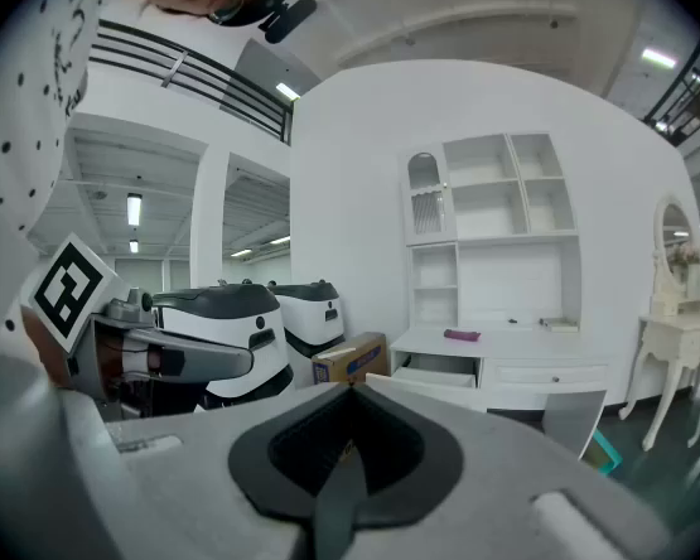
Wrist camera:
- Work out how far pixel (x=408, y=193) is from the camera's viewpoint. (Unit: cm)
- Maybe 108.5cm.
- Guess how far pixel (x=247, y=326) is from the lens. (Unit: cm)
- Somewhere near 66.4cm.
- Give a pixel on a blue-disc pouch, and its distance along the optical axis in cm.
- The camera can't see the blue-disc pouch from here.
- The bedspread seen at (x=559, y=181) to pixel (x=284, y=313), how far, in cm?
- The camera can't see the bedspread from here.
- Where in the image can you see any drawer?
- (x=434, y=373)
